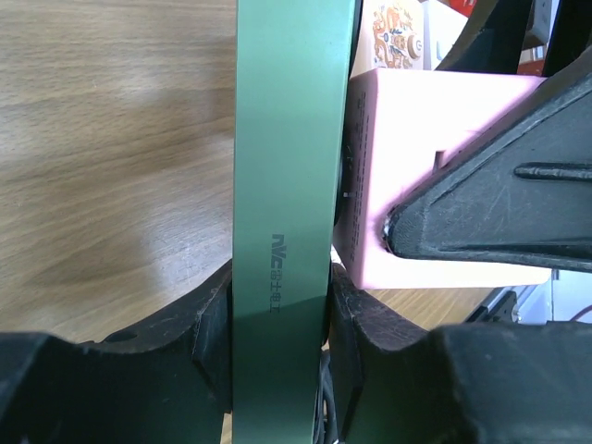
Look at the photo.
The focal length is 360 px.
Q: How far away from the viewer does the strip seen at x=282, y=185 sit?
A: 9.5 cm
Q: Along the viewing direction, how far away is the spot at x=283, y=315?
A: 10.8 cm
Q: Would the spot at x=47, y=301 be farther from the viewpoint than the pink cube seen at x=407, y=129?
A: yes
